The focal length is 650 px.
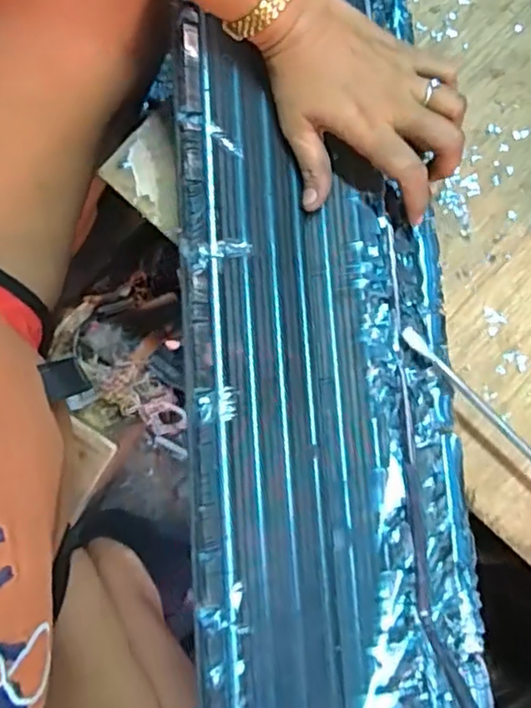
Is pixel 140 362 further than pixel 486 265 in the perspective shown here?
Yes

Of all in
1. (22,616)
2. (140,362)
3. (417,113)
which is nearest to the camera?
(22,616)

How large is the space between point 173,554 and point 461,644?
0.377 meters

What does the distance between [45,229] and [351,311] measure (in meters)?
0.229

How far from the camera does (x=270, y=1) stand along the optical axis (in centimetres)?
32.8

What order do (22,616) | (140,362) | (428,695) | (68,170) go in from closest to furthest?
(22,616), (428,695), (68,170), (140,362)

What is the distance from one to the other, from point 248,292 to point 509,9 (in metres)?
0.282

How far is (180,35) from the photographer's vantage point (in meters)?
0.369

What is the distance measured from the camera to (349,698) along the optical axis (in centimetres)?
40.5

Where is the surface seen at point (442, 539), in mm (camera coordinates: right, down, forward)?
(106, 107, 402)

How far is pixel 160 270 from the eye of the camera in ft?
2.466

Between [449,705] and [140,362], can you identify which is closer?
[449,705]

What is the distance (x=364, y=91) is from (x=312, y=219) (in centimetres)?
8.7

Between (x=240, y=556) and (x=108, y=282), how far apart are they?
0.486 m

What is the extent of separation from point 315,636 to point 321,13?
1.168 ft

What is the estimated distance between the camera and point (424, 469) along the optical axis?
40.1cm

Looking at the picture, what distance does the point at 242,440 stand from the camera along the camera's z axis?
37.7 centimetres

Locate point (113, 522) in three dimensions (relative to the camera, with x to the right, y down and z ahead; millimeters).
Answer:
(-156, 168, 732)

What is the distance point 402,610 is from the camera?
404mm

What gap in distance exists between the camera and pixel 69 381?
429 mm

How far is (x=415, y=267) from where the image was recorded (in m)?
0.405

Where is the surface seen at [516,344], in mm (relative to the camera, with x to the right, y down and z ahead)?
(165, -8, 419)
